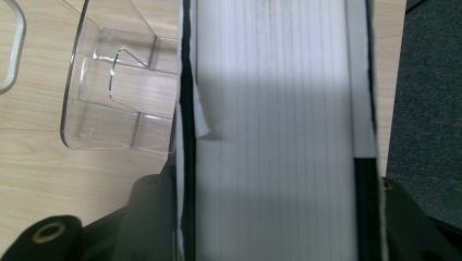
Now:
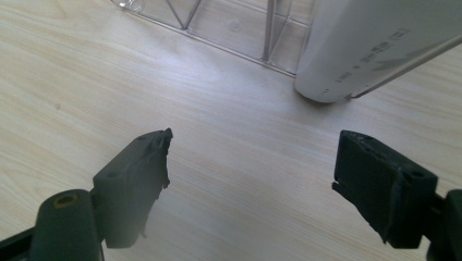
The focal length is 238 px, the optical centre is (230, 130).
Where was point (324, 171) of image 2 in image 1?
hidden
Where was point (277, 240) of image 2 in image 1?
out of view
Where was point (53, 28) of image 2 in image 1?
[26, 163]
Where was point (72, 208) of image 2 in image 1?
on the gripper
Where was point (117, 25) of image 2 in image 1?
[79, 150]
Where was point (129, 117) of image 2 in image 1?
hidden
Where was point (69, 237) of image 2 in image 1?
on the gripper
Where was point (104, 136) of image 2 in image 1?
hidden
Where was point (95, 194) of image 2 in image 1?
on the gripper
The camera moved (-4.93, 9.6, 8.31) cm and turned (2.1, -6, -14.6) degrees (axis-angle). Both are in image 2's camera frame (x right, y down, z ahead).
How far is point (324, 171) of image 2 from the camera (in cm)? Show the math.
In image 1: hidden, so can't triangulate
Estimated depth ≈ 19.5 cm
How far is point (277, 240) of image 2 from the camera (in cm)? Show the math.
In image 1: out of view, so can't triangulate
Estimated depth ≈ 19.5 cm
